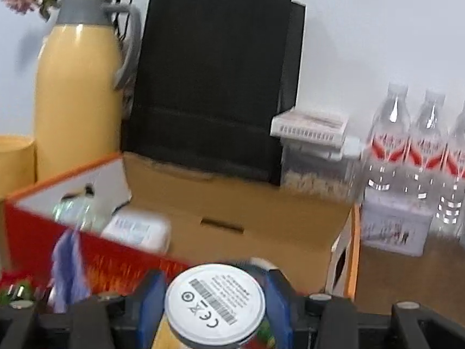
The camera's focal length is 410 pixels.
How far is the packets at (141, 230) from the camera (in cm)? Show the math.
Physical size ≈ 6.6 cm
Edges: (108, 222), (170, 237)
Size in pixels = √((170 - 108)² + (237 - 222)²) = 64 px
Distance = focal length · physical size / size in pixels = 410 · 6.6 / 64 = 42.3 cm
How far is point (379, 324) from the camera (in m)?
0.09
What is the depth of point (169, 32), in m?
0.62
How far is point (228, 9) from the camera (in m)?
0.57
